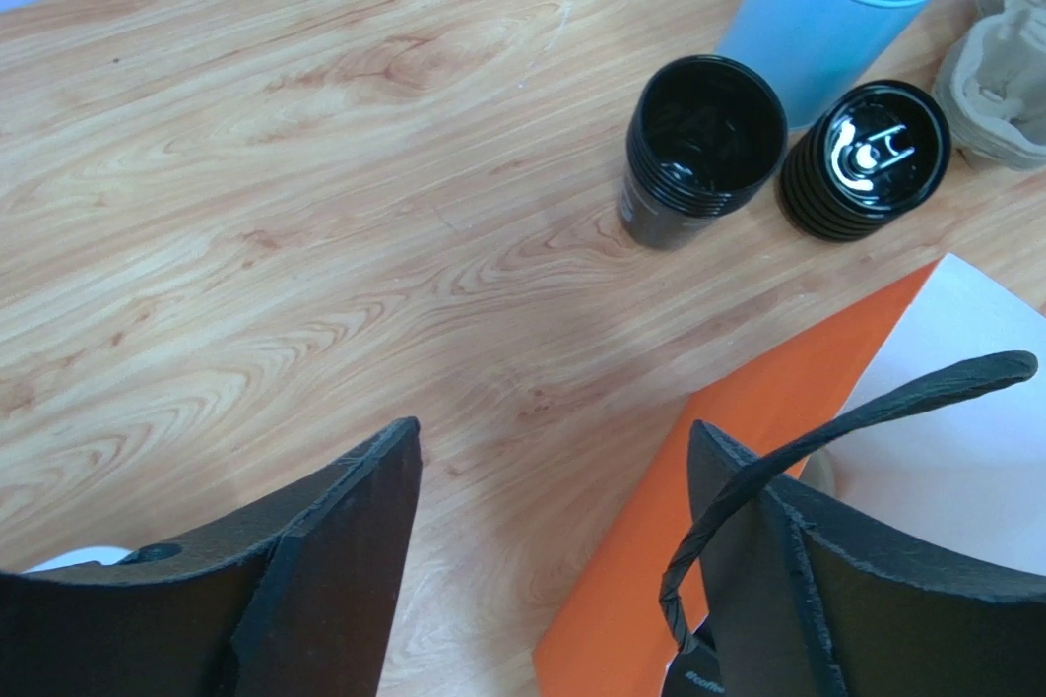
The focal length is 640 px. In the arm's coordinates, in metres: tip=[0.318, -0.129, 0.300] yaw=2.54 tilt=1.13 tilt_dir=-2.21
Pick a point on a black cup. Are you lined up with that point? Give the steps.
Black cup: at (706, 136)
Going straight down, the gripper lands at: (516, 497)
Offset right in the image ≈ 0.119 m
Offset up in the image ≈ 0.236 m
Image right, in the arm's axes = (cos(yaw), sin(yaw)) = (cos(2.54), sin(2.54)) = (-0.824, 0.566)
Image up, in the arm's axes = (-sin(yaw), cos(yaw)) = (-0.566, -0.824)
Move = offset right × image right + offset up × image up = 0.119 × (-0.824, 0.566) + 0.236 × (-0.566, -0.824) = (-0.232, -0.127) m
New position = tip + move = (0.318, -0.129) + (-0.232, -0.127) = (0.086, -0.256) m
Length of the move = √((-0.232)² + (-0.127)²) = 0.264 m
Lined up (within 0.02 m)? 0.264 ≥ 0.02, so no
